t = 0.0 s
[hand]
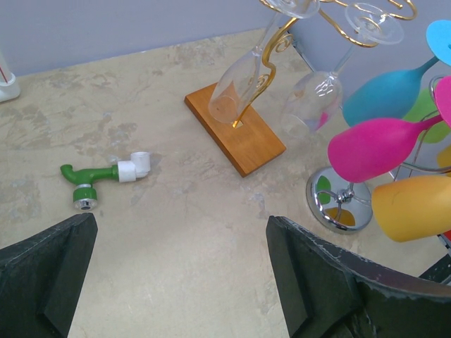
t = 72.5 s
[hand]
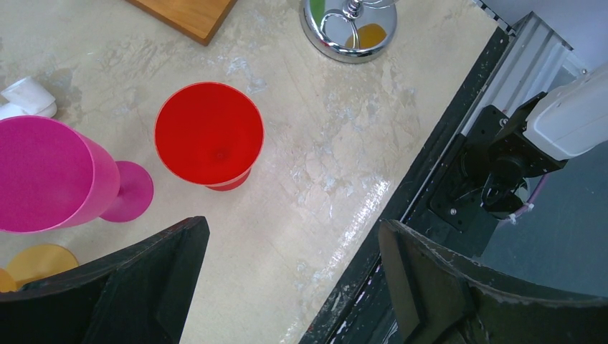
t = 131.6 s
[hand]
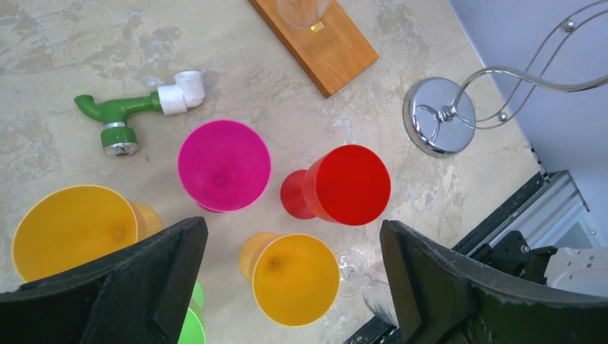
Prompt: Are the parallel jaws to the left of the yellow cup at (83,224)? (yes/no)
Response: No

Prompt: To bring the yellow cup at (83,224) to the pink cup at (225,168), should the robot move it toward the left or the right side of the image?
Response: right

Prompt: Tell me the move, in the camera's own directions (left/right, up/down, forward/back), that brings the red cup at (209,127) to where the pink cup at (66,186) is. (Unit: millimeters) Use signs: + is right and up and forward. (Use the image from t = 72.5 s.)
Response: [-135, -58, -11]

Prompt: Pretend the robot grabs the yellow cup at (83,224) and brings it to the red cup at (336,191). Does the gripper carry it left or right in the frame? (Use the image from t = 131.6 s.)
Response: right

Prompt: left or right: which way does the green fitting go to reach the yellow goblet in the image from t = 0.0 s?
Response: right

